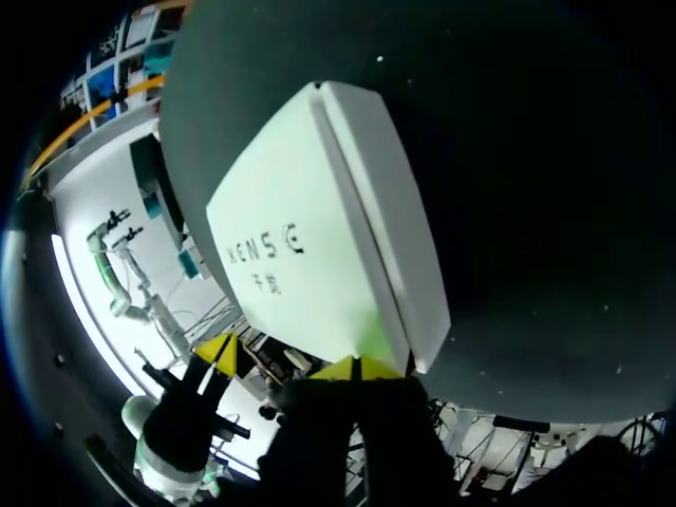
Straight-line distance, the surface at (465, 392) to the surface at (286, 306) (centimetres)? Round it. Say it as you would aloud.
Seventeen centimetres

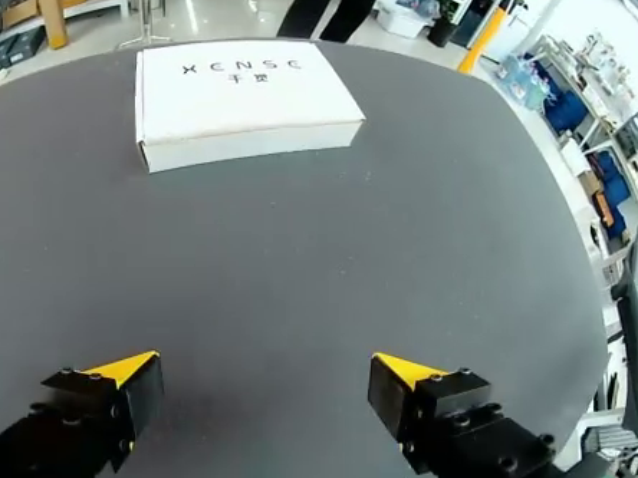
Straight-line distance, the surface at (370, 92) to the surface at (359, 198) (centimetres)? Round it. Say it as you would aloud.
Eighteen centimetres

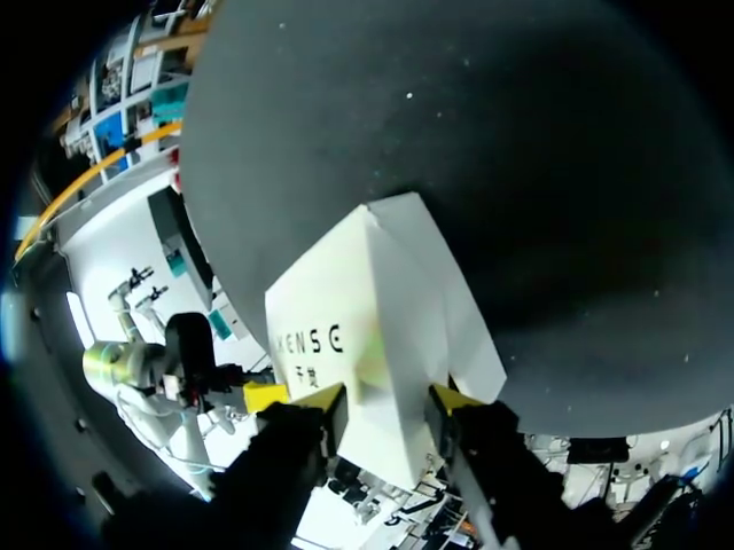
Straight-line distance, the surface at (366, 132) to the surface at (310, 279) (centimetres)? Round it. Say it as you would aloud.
Ten centimetres

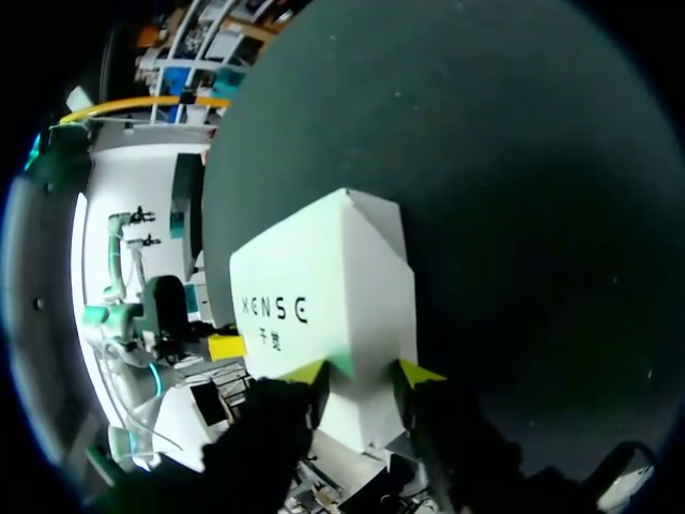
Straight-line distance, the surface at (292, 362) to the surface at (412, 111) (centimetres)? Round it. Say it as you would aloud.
Eighteen centimetres

